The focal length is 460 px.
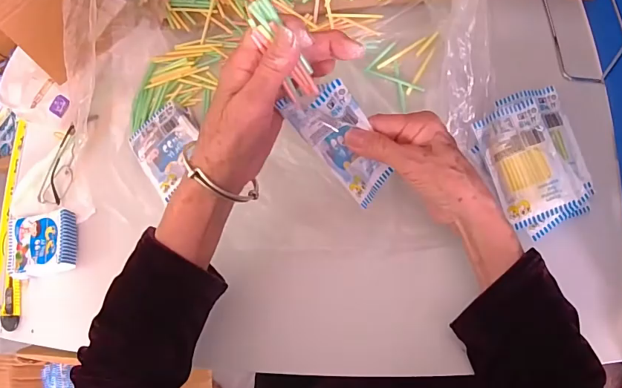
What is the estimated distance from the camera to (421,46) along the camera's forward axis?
1.477 feet

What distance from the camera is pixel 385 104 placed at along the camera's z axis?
44.3cm

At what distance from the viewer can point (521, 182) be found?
0.37 metres

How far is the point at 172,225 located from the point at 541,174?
30.7 centimetres

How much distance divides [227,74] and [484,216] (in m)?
0.21

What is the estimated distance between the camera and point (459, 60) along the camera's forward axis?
389 millimetres

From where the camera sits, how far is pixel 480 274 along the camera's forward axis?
0.34 meters

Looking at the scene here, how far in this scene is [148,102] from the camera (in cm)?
50.4

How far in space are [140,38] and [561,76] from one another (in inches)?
18.80

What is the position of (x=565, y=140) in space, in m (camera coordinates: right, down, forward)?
(0.235, -0.051, 0.372)

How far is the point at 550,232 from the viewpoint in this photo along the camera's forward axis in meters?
0.37

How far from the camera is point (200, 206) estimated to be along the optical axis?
1.051 ft

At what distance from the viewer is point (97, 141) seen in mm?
502

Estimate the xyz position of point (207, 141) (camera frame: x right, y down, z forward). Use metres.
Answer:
(-0.069, -0.035, 0.300)

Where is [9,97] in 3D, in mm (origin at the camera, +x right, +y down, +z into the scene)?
(-363, -124, 459)
